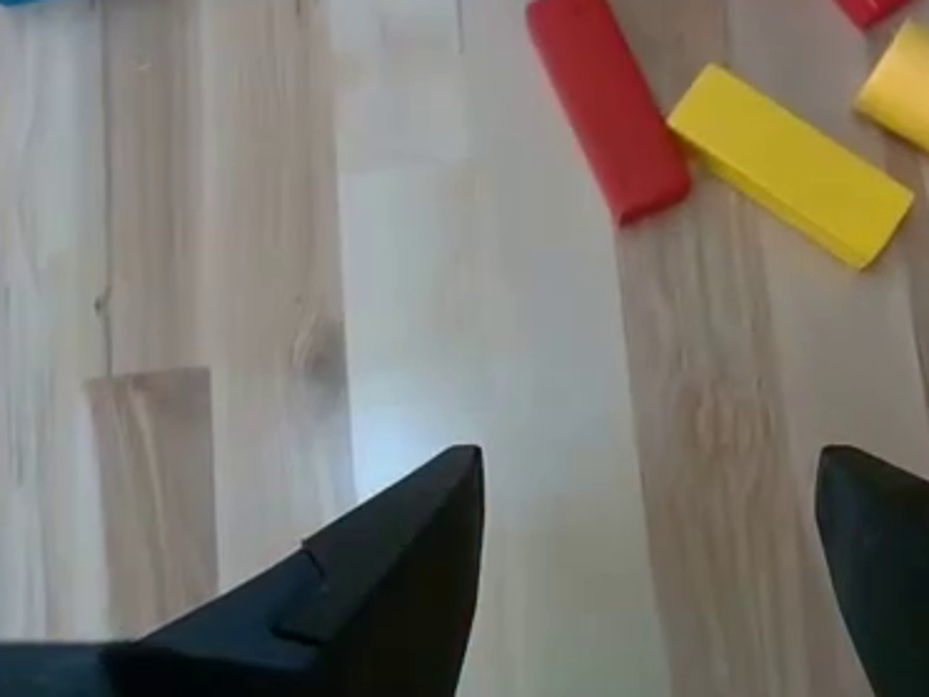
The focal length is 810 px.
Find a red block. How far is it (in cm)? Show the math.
Pixel: (630, 148)
Endpoints: (570, 117), (645, 83)
Span in the image = sqrt((645 - 570)^2 + (117 - 83)^2) = 82 px
Physical span: about 2.6 cm
Depth = focal length * physical span / span in the image = 810 * 2.6 / 82 = 25.7 cm
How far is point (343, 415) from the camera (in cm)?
24.9
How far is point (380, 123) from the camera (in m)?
0.263
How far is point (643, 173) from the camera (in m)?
0.245
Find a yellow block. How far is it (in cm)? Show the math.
Pixel: (775, 158)
Endpoints: (684, 95), (891, 235)
Span in the image = sqrt((891 - 684)^2 + (235 - 95)^2) = 250 px
Physical span: about 7.5 cm
Depth = focal length * physical span / span in the image = 810 * 7.5 / 250 = 24.3 cm
